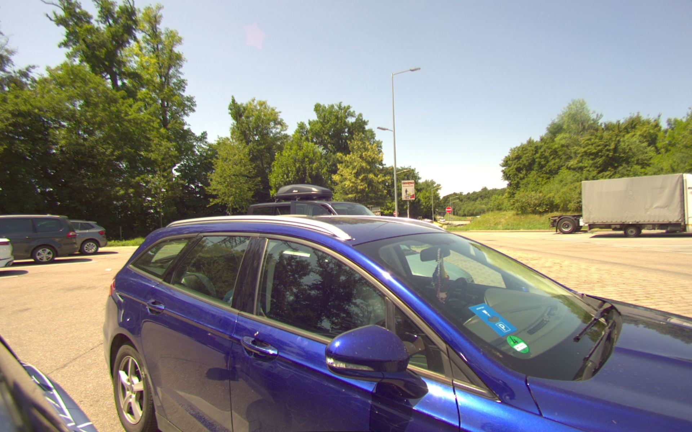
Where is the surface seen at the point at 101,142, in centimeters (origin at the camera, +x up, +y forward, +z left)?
(555, 2830, 1882)

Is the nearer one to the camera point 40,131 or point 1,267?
point 1,267

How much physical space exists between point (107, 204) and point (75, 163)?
3.56 meters

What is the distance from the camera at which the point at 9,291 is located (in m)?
7.76

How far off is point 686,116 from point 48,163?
54363 millimetres

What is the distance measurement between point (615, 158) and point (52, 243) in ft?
141

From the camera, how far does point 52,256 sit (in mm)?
12852

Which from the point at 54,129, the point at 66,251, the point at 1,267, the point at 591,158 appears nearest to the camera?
the point at 1,267

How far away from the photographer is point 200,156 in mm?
39792

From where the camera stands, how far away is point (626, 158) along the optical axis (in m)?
34.3

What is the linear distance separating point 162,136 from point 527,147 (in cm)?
4365

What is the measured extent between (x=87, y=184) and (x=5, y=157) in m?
4.40

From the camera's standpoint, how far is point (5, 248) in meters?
10.1

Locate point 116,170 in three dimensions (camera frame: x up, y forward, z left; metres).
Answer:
(3.27, 27.40, 17.06)

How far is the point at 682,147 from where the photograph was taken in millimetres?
35406

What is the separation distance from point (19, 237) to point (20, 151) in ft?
41.2

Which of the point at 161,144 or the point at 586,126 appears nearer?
the point at 161,144

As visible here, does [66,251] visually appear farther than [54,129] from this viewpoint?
No

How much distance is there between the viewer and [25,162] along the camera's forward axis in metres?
25.0

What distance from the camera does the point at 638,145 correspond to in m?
35.7

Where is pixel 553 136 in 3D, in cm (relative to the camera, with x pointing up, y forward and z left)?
(1034, 4900, -2896)

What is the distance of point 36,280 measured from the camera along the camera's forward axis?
9178 millimetres

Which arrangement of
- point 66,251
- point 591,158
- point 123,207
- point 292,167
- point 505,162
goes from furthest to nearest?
point 505,162
point 591,158
point 292,167
point 123,207
point 66,251
